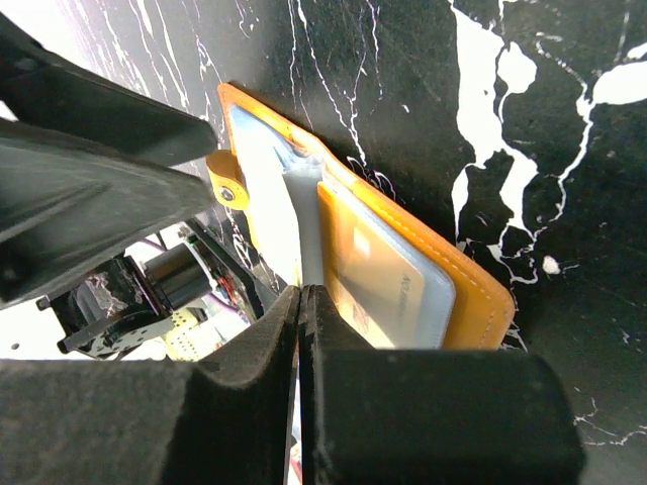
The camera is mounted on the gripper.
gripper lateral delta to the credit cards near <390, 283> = Right: 0.03 m
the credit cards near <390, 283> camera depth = 0.13 m
